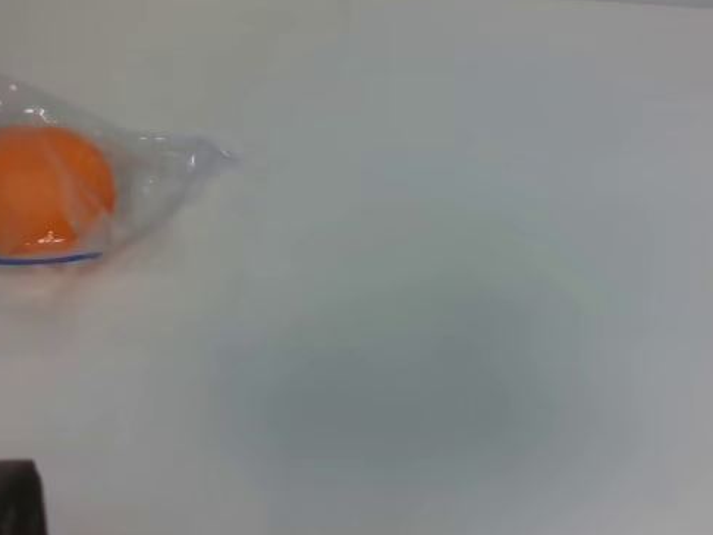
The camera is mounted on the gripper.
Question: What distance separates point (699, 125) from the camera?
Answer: That's 588 millimetres.

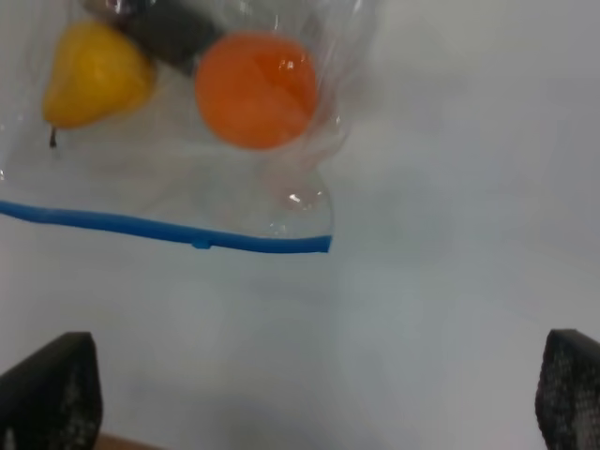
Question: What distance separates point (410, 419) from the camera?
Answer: That's 366 millimetres.

